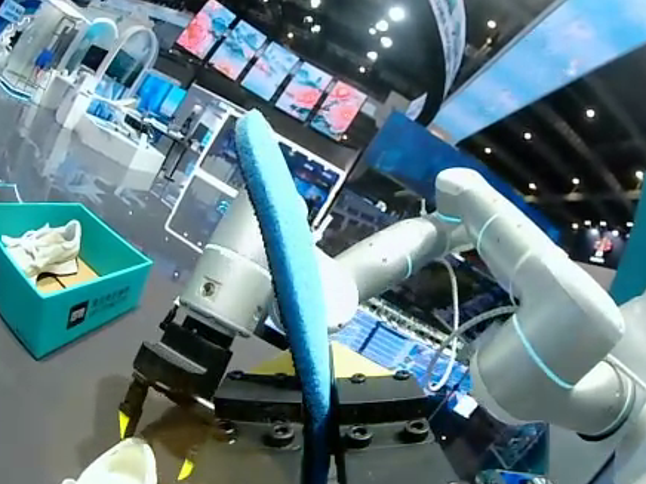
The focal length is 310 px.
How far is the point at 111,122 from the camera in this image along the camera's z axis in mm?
4333

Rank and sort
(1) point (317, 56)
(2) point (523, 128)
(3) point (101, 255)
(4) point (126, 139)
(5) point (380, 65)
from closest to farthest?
1. (3) point (101, 255)
2. (4) point (126, 139)
3. (2) point (523, 128)
4. (5) point (380, 65)
5. (1) point (317, 56)

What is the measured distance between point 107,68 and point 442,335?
244.24 inches

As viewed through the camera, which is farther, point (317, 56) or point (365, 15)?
point (317, 56)

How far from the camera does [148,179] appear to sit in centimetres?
476.9

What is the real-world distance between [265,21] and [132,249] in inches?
287.27

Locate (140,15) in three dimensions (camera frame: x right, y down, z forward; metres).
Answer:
(-3.325, -3.967, 3.767)

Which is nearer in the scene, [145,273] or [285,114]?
[145,273]

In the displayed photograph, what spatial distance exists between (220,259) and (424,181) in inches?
82.80

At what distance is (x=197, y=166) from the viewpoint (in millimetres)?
5659

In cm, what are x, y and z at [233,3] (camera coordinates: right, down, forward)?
(-214.9, -547.9, 550.7)

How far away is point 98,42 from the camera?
3.668m

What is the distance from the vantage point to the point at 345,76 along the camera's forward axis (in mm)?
6333

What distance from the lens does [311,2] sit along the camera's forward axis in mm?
4646

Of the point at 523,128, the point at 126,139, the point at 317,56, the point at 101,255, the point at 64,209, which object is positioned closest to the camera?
the point at 64,209

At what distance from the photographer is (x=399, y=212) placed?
2.436 metres

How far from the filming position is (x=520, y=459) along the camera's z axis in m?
1.357

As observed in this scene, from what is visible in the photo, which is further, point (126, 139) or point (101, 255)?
point (126, 139)

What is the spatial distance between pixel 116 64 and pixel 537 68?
6.911 m

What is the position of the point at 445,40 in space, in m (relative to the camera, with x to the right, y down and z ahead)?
(1.767, -2.935, 3.643)

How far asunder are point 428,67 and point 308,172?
10.429ft

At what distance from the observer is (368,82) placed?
6.293m

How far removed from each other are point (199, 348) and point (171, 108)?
697.8cm
